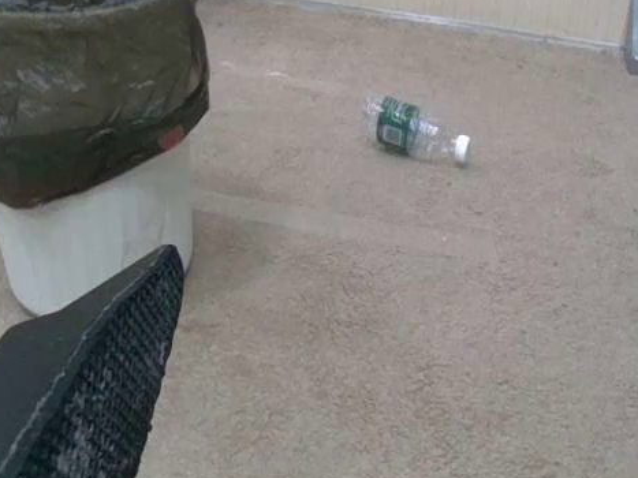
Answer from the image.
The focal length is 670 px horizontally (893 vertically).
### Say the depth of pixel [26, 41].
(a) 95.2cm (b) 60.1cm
(b)

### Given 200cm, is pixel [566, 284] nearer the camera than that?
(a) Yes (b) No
(a)

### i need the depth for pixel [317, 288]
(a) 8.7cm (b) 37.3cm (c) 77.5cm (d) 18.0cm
(c)

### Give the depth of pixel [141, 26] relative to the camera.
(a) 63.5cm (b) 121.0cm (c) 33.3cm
(a)

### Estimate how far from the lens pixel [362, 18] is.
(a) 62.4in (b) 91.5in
(a)

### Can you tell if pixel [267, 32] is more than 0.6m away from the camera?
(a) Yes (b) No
(a)

